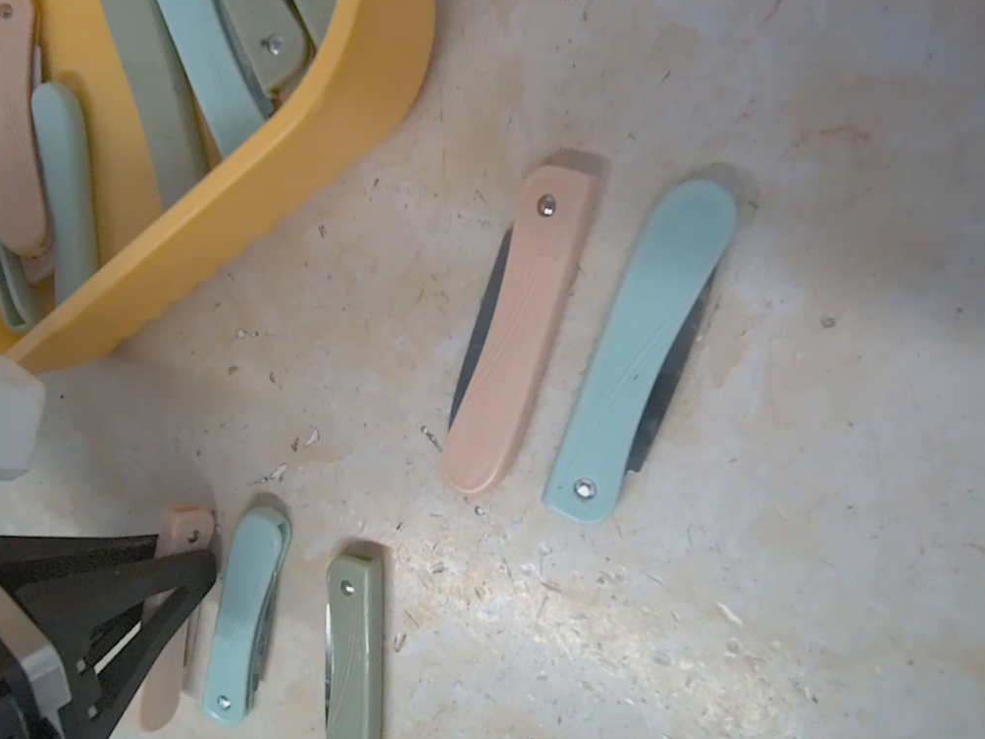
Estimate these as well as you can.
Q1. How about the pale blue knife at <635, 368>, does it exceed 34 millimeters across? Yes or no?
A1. No.

